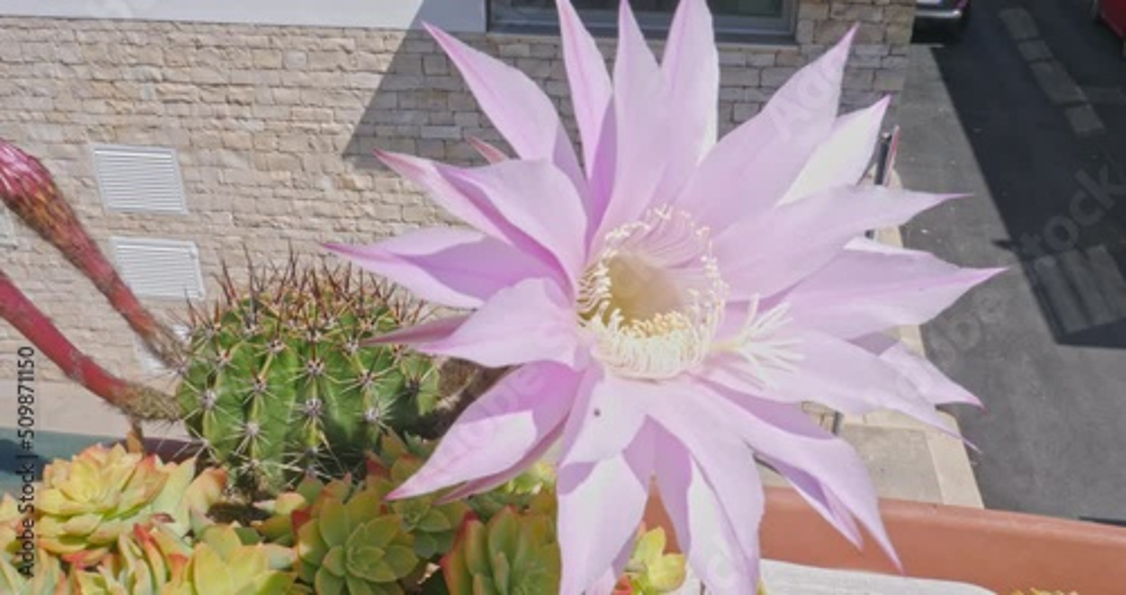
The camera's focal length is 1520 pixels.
Let me check the distance from the pink petal seen at (807,235) to the green barrel cactus seen at (300,375). Answer in centimeters. No need to be exact. Just the number. Answer: 16
What is the distance between the spot at (845,215) and the flower center seen at (654,296), measured point to point in centimeters? No need to be exact. Just the number. Answer: 6
What's the distance to the green barrel cactus seen at (300,375) from the camera position in centimeters? No need to be exact. Just the number. Answer: 44
how far is it the spot at (843,386) to the succulent rosette seen at (115,499)
Answer in centimeters. No need to be exact. Just the number. Answer: 21
need distance the spot at (426,262) to the spot at (755,442)
Answer in centimeters. No need to be exact. Just the number. Answer: 8
What is the distance between the camera and the pink petal seen at (807,235) in centimeters? No need to be exact. Just the number. Answer: 36
